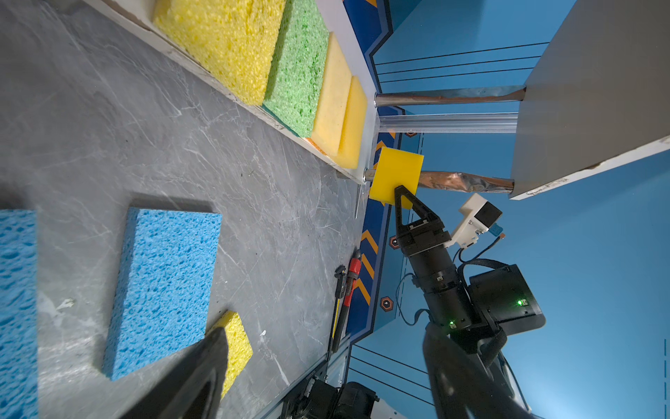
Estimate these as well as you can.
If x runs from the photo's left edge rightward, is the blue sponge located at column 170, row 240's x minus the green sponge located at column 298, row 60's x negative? yes
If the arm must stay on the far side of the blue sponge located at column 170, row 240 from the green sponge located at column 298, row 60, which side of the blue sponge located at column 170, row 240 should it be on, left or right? left
